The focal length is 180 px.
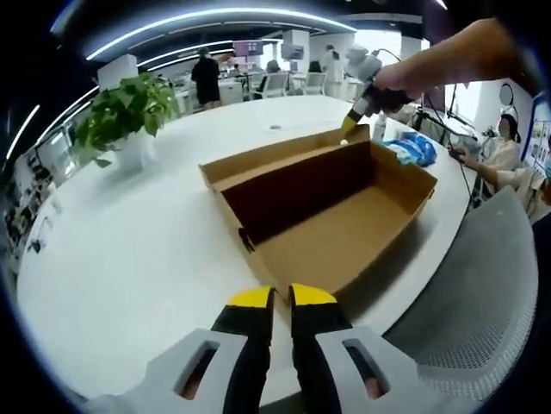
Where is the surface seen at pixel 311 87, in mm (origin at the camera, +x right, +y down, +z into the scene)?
(526, -2141, 2783)

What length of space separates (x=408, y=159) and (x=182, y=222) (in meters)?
0.530

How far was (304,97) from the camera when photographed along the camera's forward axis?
1.062 m

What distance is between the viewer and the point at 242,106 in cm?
89.8

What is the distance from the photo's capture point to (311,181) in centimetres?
27.6

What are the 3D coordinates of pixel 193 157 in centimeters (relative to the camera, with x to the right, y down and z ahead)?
(-25.3, -13.7, 46.1)

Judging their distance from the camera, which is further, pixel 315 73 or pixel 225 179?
pixel 315 73

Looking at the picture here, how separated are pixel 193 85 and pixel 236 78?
110.8cm

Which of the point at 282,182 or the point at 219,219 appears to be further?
the point at 219,219

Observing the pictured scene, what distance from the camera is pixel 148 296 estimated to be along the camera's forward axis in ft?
0.598

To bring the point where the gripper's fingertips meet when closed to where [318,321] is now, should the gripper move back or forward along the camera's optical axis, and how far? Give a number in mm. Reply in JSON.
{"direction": "back", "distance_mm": 56}

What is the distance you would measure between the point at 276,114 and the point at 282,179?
0.607 meters

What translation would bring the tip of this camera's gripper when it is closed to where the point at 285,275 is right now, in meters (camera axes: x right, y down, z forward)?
(0.006, 0.036, 0.090)

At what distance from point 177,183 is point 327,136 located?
375 millimetres

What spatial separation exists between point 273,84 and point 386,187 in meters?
2.756

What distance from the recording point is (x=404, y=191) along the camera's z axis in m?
0.283

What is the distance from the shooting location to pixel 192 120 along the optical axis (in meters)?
0.776

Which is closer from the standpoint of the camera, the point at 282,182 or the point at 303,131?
the point at 282,182

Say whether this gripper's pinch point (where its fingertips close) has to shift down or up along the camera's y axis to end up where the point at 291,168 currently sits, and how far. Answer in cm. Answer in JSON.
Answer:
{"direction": "up", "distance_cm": 10.0}

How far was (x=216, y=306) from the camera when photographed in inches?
7.30

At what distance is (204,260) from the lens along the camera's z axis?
9.17 inches

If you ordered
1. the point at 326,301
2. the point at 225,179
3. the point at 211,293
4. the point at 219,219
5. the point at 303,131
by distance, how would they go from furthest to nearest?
the point at 303,131 → the point at 225,179 → the point at 219,219 → the point at 211,293 → the point at 326,301

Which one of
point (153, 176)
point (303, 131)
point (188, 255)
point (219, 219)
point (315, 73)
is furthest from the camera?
point (315, 73)

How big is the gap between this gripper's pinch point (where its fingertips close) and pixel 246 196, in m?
0.127

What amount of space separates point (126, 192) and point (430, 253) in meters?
0.693

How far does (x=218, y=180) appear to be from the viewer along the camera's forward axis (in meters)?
0.341

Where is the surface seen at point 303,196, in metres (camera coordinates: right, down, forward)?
(0.033, -0.015, 0.284)
